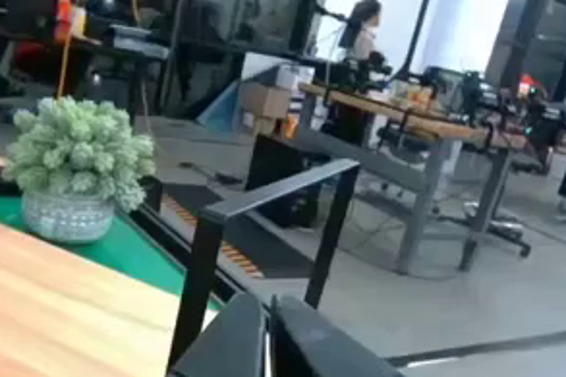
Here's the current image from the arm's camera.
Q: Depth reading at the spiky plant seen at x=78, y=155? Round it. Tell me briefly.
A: Approximately 58 cm.
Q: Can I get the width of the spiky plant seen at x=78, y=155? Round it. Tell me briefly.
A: Looks like 13 cm.
